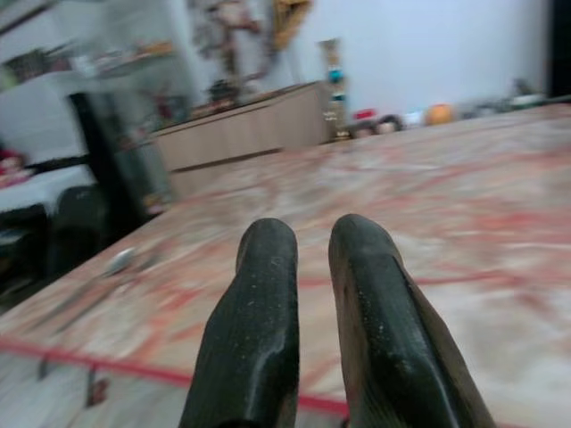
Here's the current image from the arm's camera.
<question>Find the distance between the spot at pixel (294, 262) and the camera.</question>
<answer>79 millimeters.</answer>
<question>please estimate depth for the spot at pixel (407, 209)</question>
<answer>511 millimeters.</answer>
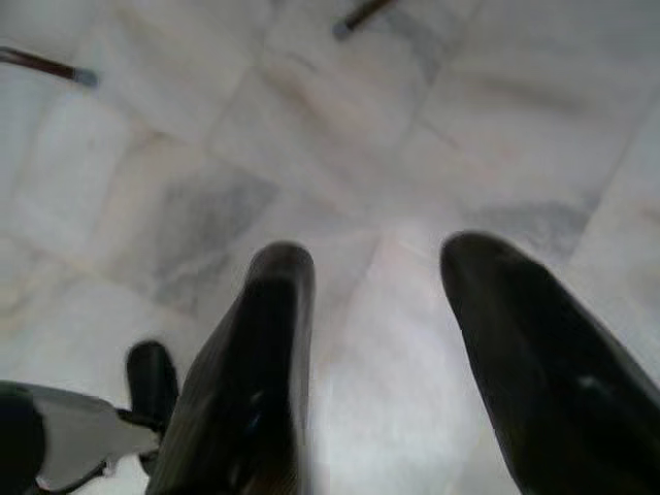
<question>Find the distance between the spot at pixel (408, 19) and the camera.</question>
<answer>710 millimeters.</answer>
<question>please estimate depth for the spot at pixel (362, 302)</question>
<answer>666 millimeters.</answer>
